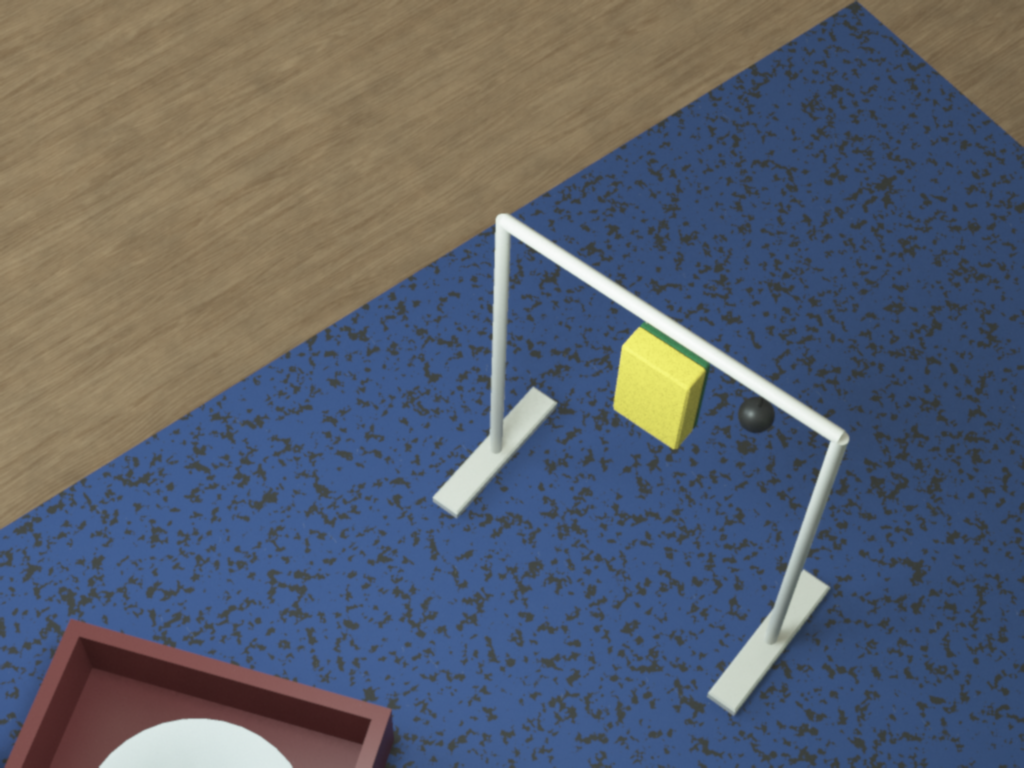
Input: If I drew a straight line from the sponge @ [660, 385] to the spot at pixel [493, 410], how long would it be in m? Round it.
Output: approximately 0.3 m
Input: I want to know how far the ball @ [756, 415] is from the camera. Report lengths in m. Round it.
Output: approximately 1.5 m
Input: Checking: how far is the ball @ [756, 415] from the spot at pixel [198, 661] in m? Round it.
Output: approximately 0.6 m
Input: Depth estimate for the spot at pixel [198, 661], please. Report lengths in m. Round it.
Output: approximately 1.7 m
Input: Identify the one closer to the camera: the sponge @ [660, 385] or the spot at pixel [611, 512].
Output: the sponge @ [660, 385]
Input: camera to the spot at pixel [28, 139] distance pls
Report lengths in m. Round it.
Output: approximately 2.9 m
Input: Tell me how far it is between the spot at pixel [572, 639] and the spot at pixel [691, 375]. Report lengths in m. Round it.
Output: approximately 0.4 m
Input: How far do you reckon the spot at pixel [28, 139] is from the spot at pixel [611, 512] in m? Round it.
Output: approximately 1.4 m
